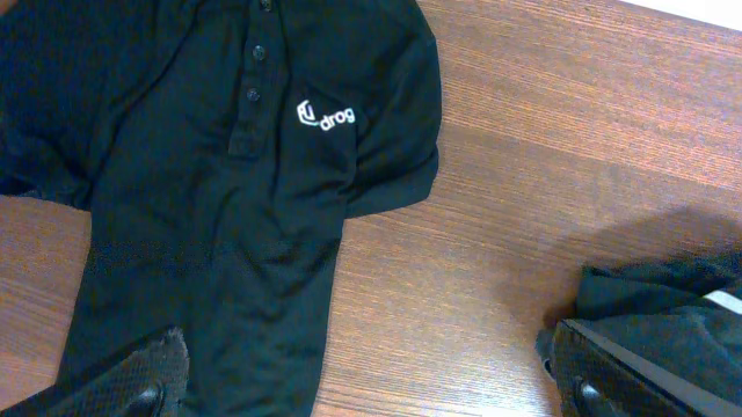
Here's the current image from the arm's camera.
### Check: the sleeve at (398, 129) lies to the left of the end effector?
no

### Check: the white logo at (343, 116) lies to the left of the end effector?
yes

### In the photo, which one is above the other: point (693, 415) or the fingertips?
the fingertips

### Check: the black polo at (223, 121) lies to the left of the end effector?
yes

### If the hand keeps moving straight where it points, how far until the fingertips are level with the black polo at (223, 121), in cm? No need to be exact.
about 25 centimeters

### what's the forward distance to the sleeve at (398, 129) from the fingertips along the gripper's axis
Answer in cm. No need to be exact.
about 24 centimeters

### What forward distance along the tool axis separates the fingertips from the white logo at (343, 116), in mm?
about 241 millimeters

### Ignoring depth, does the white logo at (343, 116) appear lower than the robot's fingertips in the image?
no

